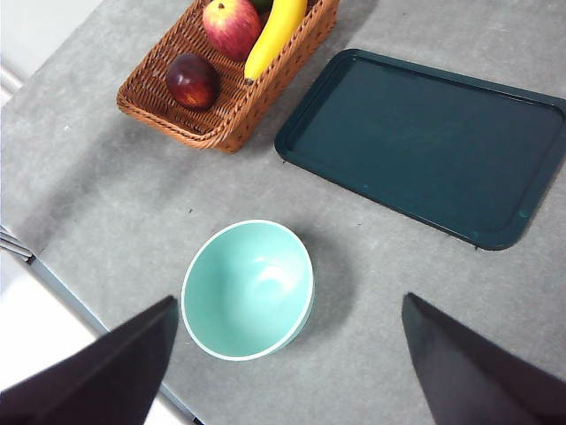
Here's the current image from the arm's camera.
**How far to the left or right of where the gripper is pointing is the plum?
[a] 0.118m to the right [b] 0.118m to the left**
b

**In the wrist cam, what up/down offset separates the end effector's pointing axis from the plum?
[a] 0.043m up [b] 0.043m down**
a

**Where is the teal bowl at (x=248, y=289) left-right relative to the gripper fingers, and how far?
[a] 0.040m to the right [b] 0.040m to the left**
b

**Tell me which way, left or right, the TCP should go for the dark green tray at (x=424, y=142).
[a] left [b] right**
b

**How much farther forward along the gripper's pointing direction is the teal bowl than the fingertips?
[a] 0.229m [b] 0.469m**
a

**From the tips of the fingers, how far forward along the approach axis is the plum?
[a] 3.567m [b] 0.398m [c] 1.717m [d] 0.827m**
b

